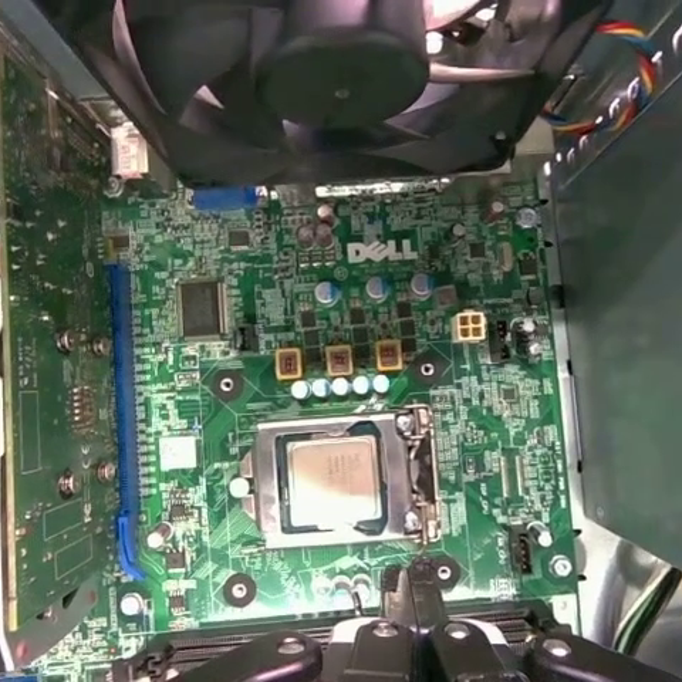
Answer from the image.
Hey, how would you shift the green motherboard seen at column 311, row 372 so it ends up where the black fan seen at column 364, row 110 is? Use the camera's left/right, up/down and forward/back.
[1] 20 millimeters right, 64 millimeters down, 83 millimeters back
[2] 20 millimeters right, 64 millimeters up, 83 millimeters back
Answer: 2
Judging by depth from the camera, is the black fan farther or closer than the chip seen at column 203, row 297?
[1] farther
[2] closer
Answer: 2
To reach the chip, does the green motherboard seen at column 311, row 372 need to go left or right, judging by the image?
[1] right
[2] left
Answer: 2
Would a 40 millimeters gap between the fingers be wide enough for the chip?
[1] No
[2] Yes
Answer: 2
Moving the black fan toward the chip: up or down, as seen in the picture?
[1] down
[2] up
Answer: 1
